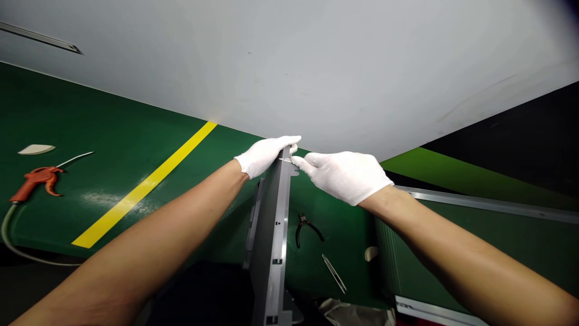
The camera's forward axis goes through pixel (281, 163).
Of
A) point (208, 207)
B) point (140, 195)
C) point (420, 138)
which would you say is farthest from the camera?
point (420, 138)

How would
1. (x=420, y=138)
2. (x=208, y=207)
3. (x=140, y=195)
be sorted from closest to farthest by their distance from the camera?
1. (x=208, y=207)
2. (x=140, y=195)
3. (x=420, y=138)

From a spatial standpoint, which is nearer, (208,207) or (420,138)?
(208,207)

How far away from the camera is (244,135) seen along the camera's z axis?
2.446ft

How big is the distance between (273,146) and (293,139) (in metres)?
0.047

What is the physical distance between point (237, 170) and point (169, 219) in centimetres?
12.0

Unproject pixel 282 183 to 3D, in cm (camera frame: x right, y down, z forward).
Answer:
(0.2, 4.1, 22.6)

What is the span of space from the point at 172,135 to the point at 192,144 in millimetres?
94

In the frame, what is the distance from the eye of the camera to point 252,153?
0.248 meters

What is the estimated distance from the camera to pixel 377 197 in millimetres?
175

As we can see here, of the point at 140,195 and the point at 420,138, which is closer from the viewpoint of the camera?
the point at 140,195

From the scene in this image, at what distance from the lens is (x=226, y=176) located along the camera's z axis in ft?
0.754

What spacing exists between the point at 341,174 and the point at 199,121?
0.771 metres

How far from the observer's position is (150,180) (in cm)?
53.2

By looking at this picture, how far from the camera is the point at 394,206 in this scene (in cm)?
16.8

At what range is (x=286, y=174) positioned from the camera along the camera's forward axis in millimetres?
237

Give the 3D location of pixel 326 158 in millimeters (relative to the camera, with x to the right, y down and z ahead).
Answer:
(62, -10, 195)

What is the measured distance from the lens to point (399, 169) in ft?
3.342

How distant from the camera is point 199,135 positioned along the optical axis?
2.208 feet

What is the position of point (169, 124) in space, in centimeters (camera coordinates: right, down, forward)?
(-49.5, -23.1, 64.0)

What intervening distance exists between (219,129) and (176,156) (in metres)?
0.260

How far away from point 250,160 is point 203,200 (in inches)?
4.04
